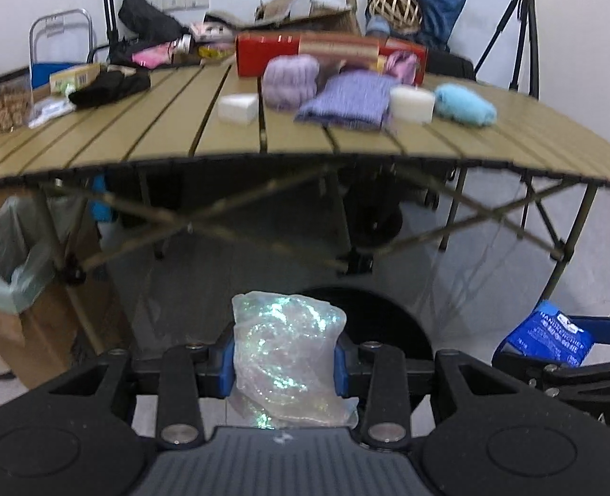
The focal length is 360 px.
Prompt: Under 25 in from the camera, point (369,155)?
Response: Yes

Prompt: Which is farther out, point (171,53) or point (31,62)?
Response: Point (31,62)

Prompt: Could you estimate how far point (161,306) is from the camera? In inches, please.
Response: Approx. 31.2 in

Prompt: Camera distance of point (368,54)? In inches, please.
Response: Approx. 15.2 in

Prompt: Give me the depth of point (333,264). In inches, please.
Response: Approx. 17.6 in

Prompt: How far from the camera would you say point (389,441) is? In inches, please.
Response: Approx. 2.3 in

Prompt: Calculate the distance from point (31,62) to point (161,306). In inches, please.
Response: Approx. 46.8 in

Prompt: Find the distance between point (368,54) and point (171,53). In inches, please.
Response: Approx. 23.7 in

